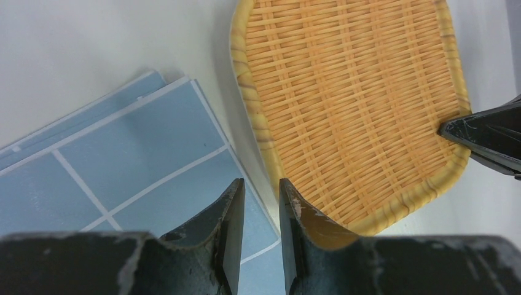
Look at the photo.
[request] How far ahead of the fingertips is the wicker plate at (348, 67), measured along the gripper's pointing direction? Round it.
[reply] 9 cm
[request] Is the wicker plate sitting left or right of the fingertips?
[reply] right
